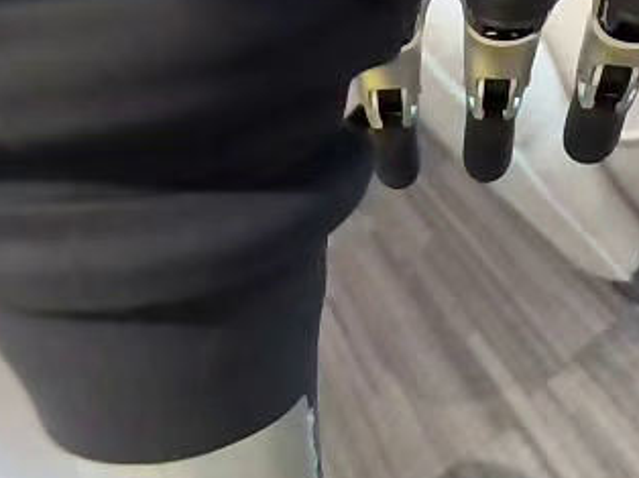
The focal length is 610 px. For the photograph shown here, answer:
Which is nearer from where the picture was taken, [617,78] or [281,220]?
[281,220]

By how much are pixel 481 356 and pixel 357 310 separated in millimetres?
237

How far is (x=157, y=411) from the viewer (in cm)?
5.4

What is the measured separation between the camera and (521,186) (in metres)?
0.385

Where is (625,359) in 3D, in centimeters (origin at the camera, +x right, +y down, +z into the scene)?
(31.6, 12.3, 59.4)

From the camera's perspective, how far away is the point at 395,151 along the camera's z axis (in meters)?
0.160

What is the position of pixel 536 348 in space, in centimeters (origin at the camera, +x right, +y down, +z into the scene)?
(24.7, 12.5, 67.0)

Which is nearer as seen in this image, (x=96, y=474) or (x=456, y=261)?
(x=96, y=474)

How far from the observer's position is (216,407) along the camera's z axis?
5.5cm

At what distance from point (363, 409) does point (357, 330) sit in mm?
124

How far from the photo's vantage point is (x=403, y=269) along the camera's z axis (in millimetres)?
880

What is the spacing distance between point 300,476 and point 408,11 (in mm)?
48

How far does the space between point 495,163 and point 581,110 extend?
0.031 meters

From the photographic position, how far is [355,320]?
35.32 inches

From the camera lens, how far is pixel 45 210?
48 mm

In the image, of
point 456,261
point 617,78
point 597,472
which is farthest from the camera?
point 456,261

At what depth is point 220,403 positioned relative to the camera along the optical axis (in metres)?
0.055

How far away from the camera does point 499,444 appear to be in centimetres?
64.1

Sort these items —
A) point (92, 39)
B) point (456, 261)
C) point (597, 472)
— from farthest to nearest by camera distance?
point (456, 261) → point (597, 472) → point (92, 39)

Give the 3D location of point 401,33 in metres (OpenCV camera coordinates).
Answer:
(0.008, -0.020, 0.062)

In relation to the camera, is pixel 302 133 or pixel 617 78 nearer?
pixel 302 133

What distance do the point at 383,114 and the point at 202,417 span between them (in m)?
0.107
